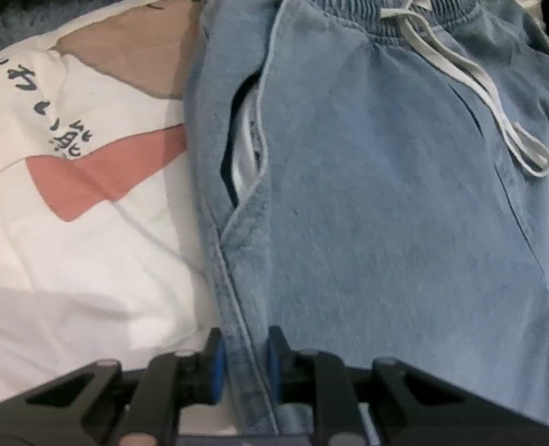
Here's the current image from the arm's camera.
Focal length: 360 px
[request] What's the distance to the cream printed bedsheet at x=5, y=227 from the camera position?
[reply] around 0.130 metres
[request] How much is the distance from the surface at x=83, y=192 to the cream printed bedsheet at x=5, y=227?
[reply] around 0.041 metres
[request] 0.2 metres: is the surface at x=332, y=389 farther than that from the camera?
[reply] no
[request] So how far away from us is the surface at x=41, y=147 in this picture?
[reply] around 0.146 metres
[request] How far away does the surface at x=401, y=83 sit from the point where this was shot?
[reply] around 0.214 metres
